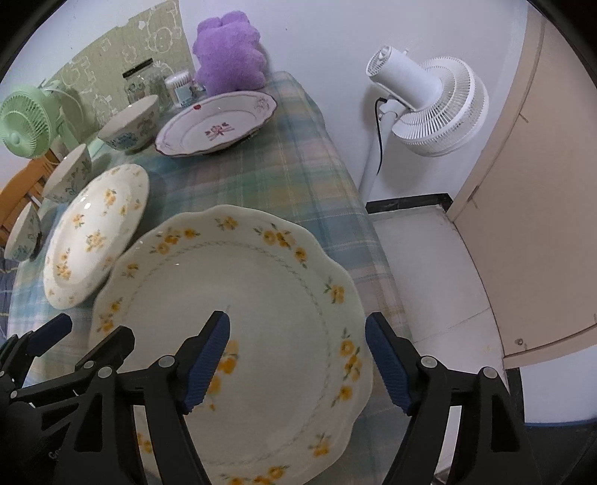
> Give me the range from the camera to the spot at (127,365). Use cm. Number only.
13.9
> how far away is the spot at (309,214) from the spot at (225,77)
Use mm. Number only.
355
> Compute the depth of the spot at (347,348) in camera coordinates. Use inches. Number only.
5.0
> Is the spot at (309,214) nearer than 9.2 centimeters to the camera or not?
nope
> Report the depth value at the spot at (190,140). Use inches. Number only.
11.1
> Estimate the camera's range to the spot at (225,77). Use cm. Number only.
32.4
